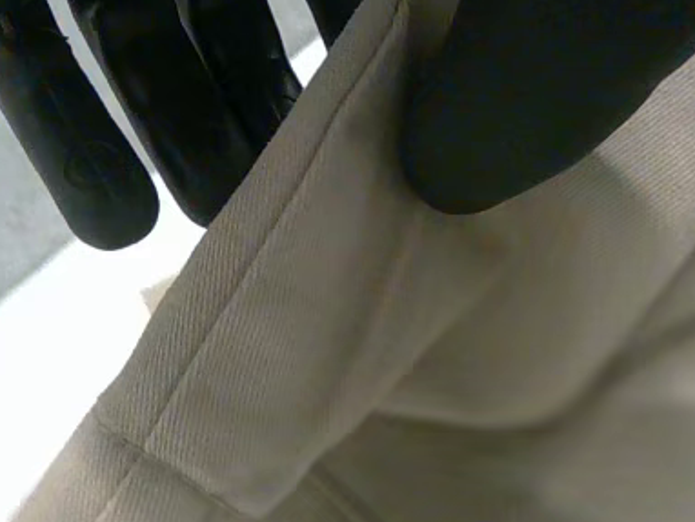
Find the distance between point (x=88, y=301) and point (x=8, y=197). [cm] 11.6 cm.
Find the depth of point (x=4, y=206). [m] 0.531 m.
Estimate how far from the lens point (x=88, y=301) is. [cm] 49.4 cm.
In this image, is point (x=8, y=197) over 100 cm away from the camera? No.
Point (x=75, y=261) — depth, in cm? 53.9 cm.
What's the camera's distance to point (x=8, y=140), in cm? 52.4 cm.
